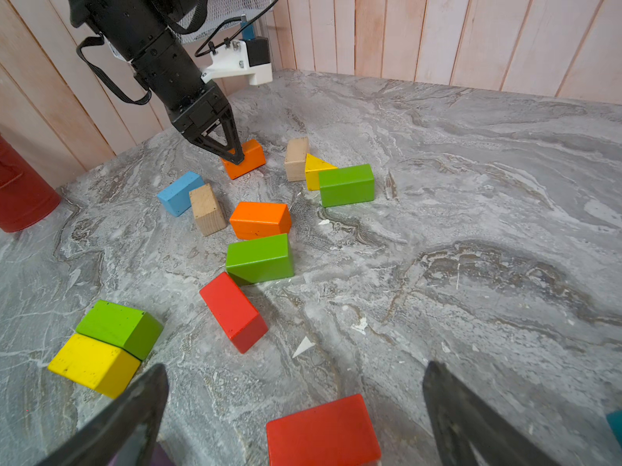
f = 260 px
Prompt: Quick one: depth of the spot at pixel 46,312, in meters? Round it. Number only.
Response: 0.27

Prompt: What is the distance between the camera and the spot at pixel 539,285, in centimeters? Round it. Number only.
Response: 21

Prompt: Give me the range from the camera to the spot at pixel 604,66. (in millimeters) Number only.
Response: 354

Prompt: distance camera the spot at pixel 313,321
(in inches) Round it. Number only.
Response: 9

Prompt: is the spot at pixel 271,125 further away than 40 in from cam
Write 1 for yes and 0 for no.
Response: 0

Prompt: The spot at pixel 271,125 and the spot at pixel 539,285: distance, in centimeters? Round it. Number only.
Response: 44

